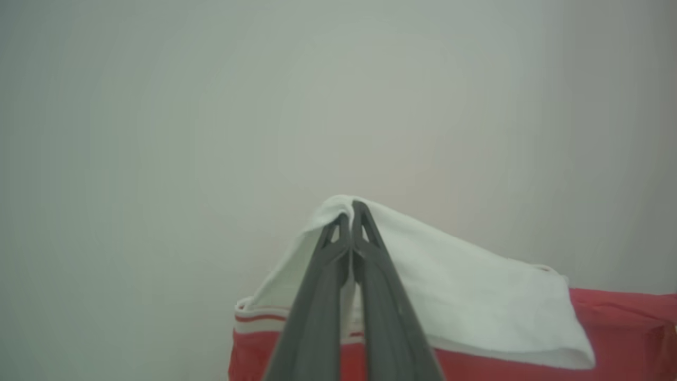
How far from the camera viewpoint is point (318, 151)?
33.9 cm

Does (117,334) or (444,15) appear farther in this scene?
(444,15)

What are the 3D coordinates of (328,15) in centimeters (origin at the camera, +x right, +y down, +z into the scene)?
(-1.6, -25.7, 34.9)

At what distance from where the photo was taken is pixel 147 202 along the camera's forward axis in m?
0.267

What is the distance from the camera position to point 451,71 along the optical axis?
1.329 ft

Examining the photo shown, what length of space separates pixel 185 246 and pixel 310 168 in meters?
0.172

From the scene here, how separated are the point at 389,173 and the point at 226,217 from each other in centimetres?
24.3

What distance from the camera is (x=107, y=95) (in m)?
0.244

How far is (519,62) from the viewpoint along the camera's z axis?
0.428 meters

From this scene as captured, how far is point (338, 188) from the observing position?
1.165 ft

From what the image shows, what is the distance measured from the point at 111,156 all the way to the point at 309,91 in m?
0.230

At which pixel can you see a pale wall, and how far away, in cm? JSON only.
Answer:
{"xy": [211, 106], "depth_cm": 28.2}

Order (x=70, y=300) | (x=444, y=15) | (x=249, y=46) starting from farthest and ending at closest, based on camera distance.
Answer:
(x=444, y=15) → (x=249, y=46) → (x=70, y=300)

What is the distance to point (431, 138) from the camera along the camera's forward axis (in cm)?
41.9

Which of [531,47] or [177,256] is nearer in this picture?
[177,256]

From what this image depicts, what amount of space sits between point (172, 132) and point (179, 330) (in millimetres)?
231

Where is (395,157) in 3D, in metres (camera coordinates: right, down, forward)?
(0.089, -0.068, 0.406)

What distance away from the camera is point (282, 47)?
0.337 m

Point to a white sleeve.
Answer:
(450, 296)
